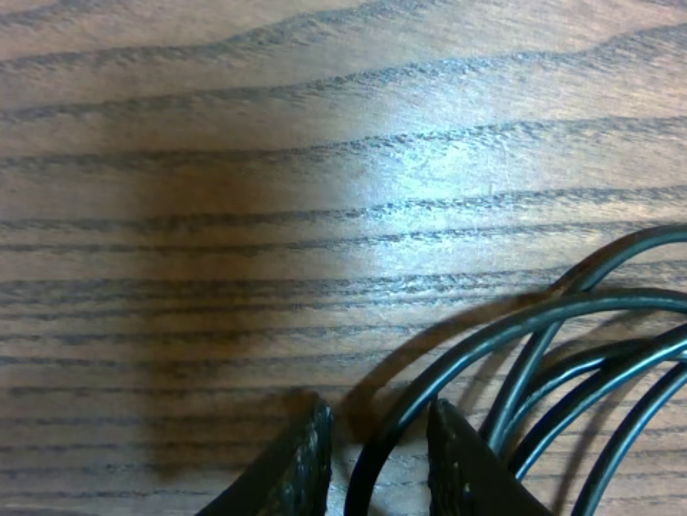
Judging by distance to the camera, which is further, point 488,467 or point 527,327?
point 527,327

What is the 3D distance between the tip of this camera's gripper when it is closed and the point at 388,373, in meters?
0.010

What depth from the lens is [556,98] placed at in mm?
96

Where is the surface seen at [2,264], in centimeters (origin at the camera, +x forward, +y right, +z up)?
(9.0, -6.2, -0.1)

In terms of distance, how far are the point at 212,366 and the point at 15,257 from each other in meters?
0.041

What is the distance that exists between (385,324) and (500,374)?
2.8 cm

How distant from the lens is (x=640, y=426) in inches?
4.02

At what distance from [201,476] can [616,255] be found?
0.101 metres

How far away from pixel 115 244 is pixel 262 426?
0.151ft

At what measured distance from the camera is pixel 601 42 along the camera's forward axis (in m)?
0.095

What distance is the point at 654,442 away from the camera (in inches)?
4.21

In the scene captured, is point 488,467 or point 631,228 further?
point 631,228

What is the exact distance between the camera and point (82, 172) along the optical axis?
0.292ft

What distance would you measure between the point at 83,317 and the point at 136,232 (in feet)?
0.062

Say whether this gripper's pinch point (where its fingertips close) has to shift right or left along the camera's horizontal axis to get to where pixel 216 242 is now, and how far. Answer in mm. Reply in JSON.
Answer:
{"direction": "left", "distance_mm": 32}

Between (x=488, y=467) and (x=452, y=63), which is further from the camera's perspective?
(x=452, y=63)

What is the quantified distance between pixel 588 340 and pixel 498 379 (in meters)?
0.023

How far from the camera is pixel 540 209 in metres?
0.098

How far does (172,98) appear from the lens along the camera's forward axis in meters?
0.089

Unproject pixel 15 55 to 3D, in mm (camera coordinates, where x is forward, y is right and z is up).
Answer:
(86, -57, 35)

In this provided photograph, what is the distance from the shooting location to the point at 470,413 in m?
0.100

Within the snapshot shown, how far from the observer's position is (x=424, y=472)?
0.335 feet

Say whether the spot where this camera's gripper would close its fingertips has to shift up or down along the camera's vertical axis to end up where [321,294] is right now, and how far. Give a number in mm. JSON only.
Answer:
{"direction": "up", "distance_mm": 26}

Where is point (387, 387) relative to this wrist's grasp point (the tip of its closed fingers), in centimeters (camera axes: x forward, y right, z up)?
(0.4, 0.2, 0.6)

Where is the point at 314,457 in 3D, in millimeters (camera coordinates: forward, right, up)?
(78, -5, -33)
